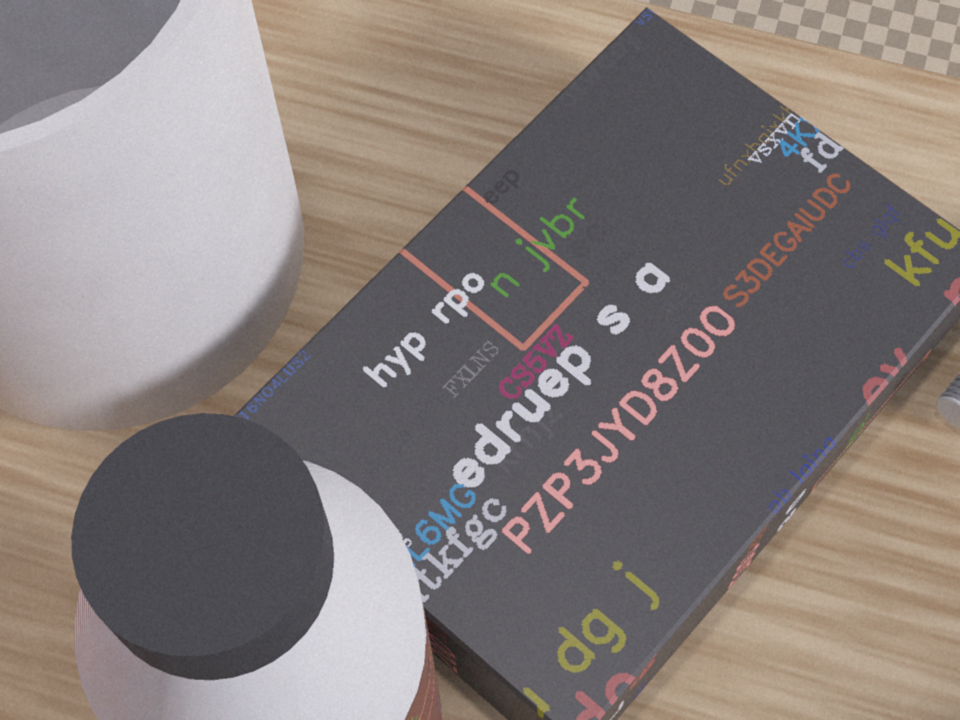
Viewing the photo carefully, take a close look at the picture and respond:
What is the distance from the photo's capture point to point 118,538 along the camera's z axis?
197 mm

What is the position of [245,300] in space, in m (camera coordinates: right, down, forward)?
(-0.047, -0.012, 0.331)

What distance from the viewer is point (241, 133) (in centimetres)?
29.2

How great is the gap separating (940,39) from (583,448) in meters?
1.118

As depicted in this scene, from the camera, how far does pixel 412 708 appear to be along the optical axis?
0.806ft

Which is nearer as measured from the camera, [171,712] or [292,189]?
[171,712]

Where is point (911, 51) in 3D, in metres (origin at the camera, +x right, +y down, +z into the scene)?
(0.345, -0.247, 1.332)

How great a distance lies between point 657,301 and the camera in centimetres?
32.3

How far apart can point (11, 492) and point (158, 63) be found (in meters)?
0.125

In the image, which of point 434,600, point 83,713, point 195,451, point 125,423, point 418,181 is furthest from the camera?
point 418,181

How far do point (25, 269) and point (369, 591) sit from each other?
0.095 metres

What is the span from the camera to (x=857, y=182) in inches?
13.07

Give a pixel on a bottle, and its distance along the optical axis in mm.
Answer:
(242,585), 194 mm

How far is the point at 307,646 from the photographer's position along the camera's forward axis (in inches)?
8.28

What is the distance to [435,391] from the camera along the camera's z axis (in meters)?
0.316

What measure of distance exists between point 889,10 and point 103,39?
3.585ft

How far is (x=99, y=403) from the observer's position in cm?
33.4

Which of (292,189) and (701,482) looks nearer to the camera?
(701,482)
